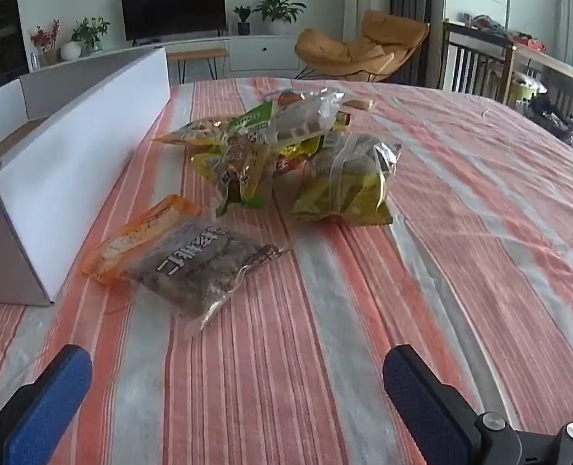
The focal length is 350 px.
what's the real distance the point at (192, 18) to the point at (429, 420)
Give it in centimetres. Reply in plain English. I get 315.7cm.
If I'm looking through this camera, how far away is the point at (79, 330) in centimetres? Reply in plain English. About 18.1cm.
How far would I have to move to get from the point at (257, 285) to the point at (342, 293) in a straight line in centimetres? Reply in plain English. Approximately 5.6cm.
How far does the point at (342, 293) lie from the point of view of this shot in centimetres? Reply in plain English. 22.2cm or so.
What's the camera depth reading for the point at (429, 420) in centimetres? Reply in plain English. Estimated at 7.8cm.
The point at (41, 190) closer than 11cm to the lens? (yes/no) No
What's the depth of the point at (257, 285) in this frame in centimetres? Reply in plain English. Roughly 22.5cm from the viewpoint.
